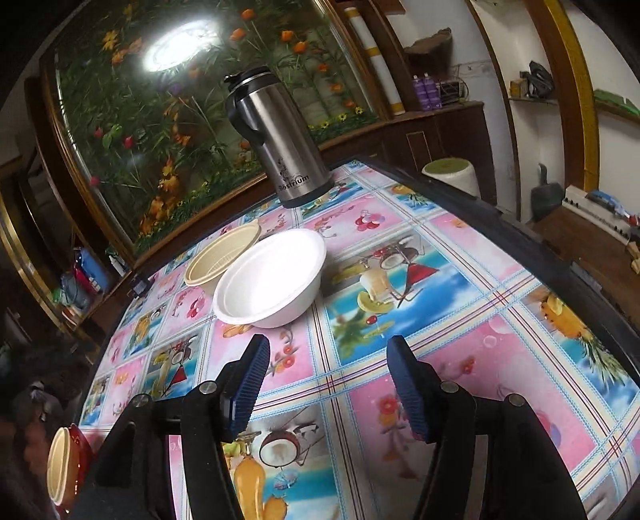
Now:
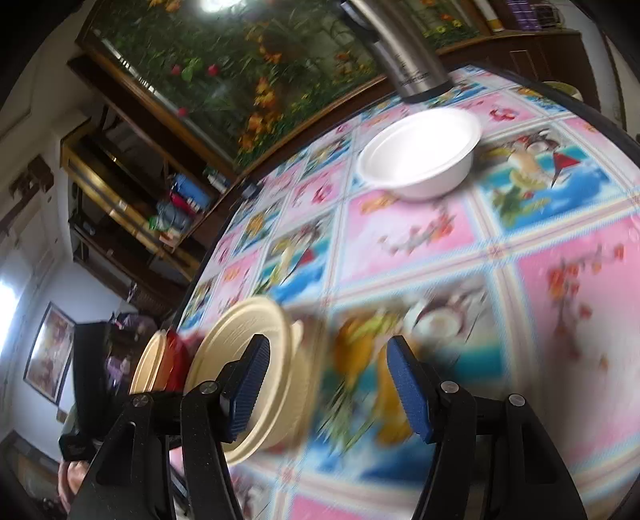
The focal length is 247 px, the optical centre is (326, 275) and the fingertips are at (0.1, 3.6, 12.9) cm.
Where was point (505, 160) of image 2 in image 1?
[356, 280]
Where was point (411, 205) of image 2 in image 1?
[263, 332]
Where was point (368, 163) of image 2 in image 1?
[223, 295]
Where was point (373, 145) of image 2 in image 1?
[230, 273]
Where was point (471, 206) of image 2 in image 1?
[314, 335]
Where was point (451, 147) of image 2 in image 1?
[296, 277]
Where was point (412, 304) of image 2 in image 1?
[257, 432]
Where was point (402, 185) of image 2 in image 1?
[249, 321]
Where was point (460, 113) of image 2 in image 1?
[312, 235]
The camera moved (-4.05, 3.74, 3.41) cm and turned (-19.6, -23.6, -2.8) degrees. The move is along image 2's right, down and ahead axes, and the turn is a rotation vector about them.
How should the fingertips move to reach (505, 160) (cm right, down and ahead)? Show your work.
In image 1: (356, 280)
Lens distortion: too large to triangulate
Estimated depth ~ 16.4 cm
Right of the camera ~ 16.4 cm
Down from the camera ~ -10.6 cm
Offset = (right, down, depth) - fingertips = (16.4, -10.6, 16.4) - (0.1, 3.6, 12.9) = (16.3, -14.2, 3.5) cm
Between the fingers? no
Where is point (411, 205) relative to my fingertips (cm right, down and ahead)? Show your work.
In image 1: (263, 332)
Lens distortion: too large to triangulate
Estimated depth ~ 21.5 cm
Right of the camera ~ 7.9 cm
Down from the camera ~ -6.5 cm
Offset = (right, down, depth) - fingertips = (7.9, -6.5, 21.5) - (0.1, 3.6, 12.9) = (7.8, -10.1, 8.6) cm
Between the fingers? no
